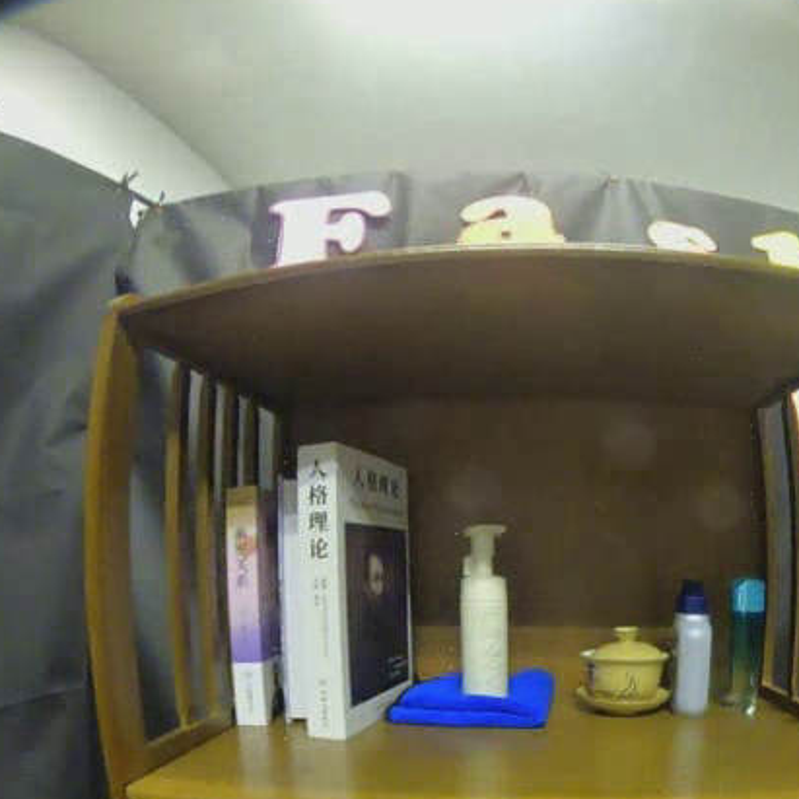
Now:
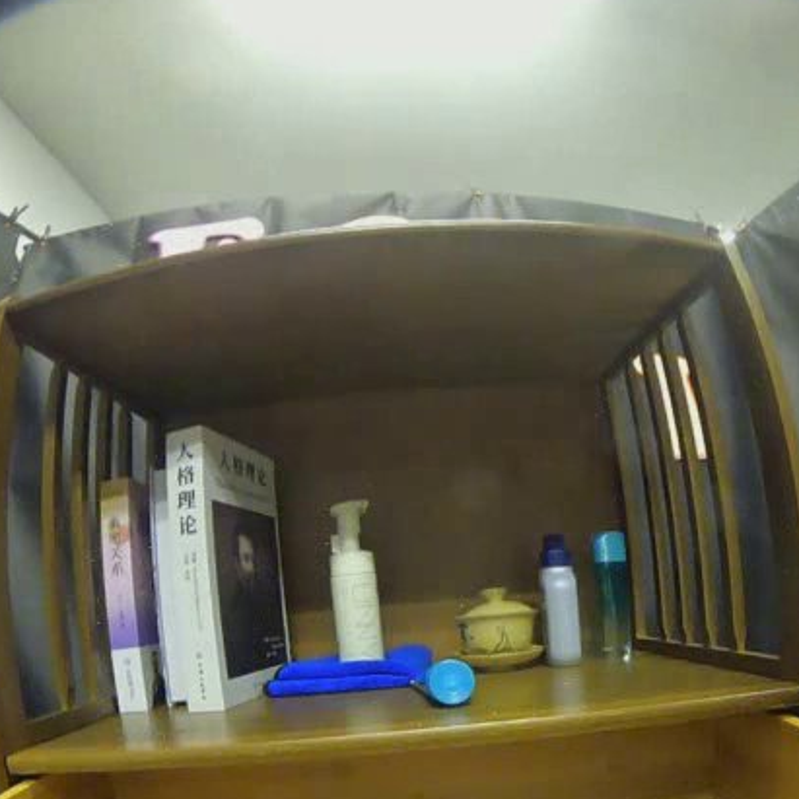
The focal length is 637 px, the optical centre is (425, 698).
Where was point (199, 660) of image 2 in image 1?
[322, 686]
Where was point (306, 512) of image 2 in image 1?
[438, 524]
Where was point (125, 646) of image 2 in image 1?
[247, 660]
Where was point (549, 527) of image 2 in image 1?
[689, 569]
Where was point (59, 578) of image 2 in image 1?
[181, 594]
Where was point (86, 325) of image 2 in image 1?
[206, 327]
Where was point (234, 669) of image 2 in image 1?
[357, 696]
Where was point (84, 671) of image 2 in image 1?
[205, 682]
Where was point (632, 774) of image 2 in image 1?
out of view
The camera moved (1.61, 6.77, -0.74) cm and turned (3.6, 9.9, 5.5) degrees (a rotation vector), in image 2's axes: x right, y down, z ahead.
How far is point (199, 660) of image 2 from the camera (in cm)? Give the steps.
In image 1: (322, 686)
Lens distortion: too large to triangulate
Depth by eye ≈ 49.4 cm
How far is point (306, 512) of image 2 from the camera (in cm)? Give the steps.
In image 1: (438, 524)
Lens distortion: too large to triangulate
Depth by eye ≈ 67.7 cm
